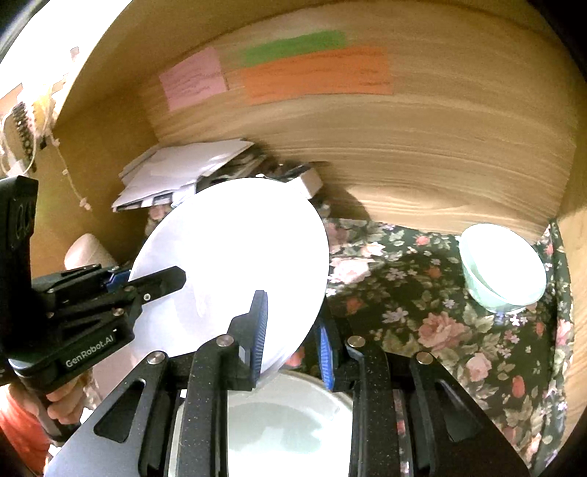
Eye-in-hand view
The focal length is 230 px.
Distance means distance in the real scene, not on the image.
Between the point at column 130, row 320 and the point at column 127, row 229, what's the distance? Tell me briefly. My estimate is 361 mm.
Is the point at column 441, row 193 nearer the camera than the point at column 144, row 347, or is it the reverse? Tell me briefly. The closer one is the point at column 144, row 347.
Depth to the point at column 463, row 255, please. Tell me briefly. It's about 219 mm away.
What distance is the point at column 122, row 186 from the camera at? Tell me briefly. Looks like 352 mm.
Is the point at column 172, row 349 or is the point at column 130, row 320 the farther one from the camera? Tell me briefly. Probably the point at column 172, row 349.
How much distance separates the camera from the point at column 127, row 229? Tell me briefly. 367 mm.
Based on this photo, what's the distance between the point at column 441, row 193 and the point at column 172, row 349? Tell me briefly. Close to 365 mm.
